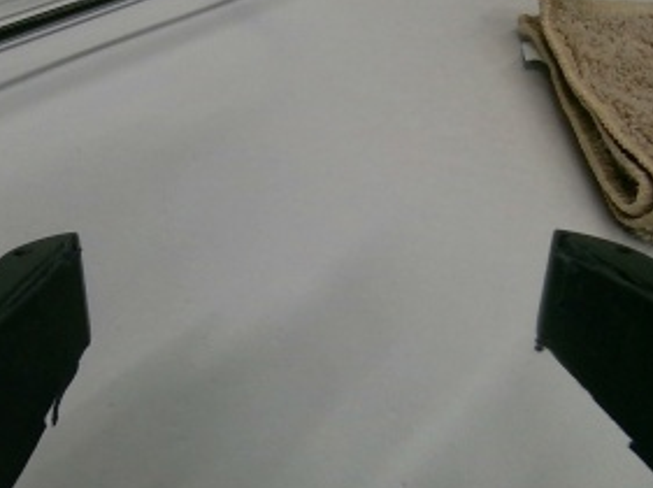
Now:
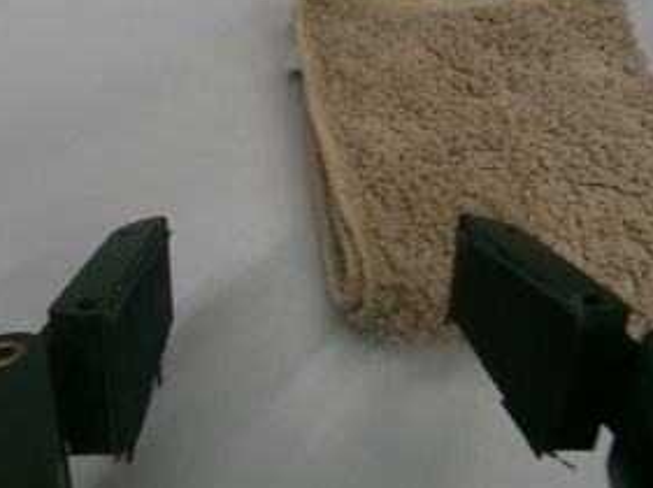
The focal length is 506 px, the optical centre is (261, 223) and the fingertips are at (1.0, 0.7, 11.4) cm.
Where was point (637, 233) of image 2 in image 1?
out of view
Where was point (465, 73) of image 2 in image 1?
out of view
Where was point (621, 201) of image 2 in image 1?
out of view
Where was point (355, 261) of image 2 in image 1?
[644, 176]
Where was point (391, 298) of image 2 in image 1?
out of view
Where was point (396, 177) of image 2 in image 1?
out of view
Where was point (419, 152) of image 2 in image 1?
out of view
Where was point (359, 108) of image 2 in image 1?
[604, 81]
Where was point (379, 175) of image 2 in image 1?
[644, 121]
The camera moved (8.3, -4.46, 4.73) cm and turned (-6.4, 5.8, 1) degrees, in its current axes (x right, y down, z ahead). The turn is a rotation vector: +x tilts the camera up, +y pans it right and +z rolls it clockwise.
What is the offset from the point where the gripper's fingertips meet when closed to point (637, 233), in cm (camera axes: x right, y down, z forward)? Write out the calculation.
In image 1: out of view, so can't triangulate
Depth by eye ≈ 14.0 cm
Right of the camera = (x - centre x) × depth / focal length = (637 - 261) × 14.0 / 506 = 10.4 cm
Down from the camera = (y - centre y) × depth / focal length = (233 - 223) × 14.0 / 506 = 0.3 cm
From the fingertips = (right, down, depth) - fingertips = (10.4, 0.3, 14.0) - (1.0, 0.7, 11.4) = (9.4, -0.4, 2.6) cm
Between the fingers? no
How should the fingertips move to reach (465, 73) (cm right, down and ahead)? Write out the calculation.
In image 1: out of view, so can't triangulate
Depth by eye ≈ 16.7 cm
Right of the camera = (x - centre x) × depth / focal length = (465 - 261) × 16.7 / 506 = 6.7 cm
Down from the camera = (y - centre y) × depth / focal length = (73 - 223) × 16.7 / 506 = -5.0 cm
From the fingertips = (right, down, depth) - fingertips = (6.7, -5.0, 16.7) - (1.0, 0.7, 11.4) = (5.7, -5.7, 5.3) cm
Between the fingers? no
